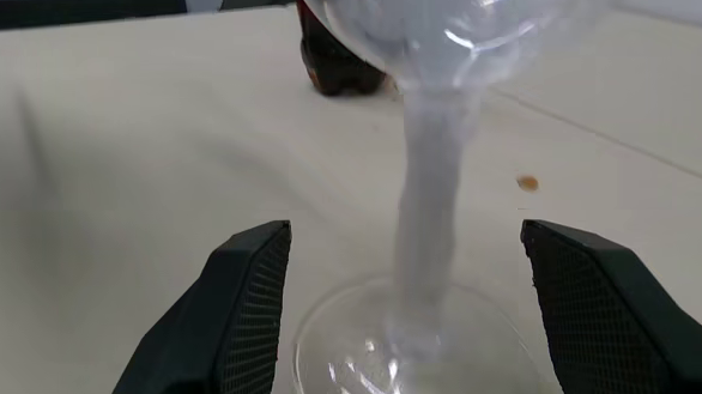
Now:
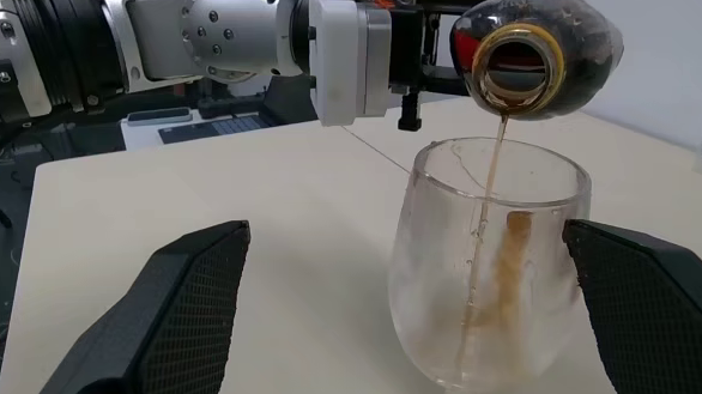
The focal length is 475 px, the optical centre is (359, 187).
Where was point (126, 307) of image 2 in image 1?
on the gripper
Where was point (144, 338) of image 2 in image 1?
on the gripper
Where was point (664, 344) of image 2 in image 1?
on the gripper
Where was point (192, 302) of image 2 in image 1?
on the gripper
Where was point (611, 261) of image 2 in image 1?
on the gripper
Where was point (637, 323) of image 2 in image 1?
on the gripper
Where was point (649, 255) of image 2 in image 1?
on the gripper
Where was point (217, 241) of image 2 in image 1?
on the gripper
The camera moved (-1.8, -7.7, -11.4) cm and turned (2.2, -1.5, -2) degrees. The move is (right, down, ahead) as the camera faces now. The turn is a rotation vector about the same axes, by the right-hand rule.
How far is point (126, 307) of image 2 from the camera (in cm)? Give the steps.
In image 1: it moves with the camera, so can't triangulate
Depth ≈ 6.5 cm
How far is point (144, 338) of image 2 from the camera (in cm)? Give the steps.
In image 1: it moves with the camera, so can't triangulate
Depth ≈ 6.0 cm
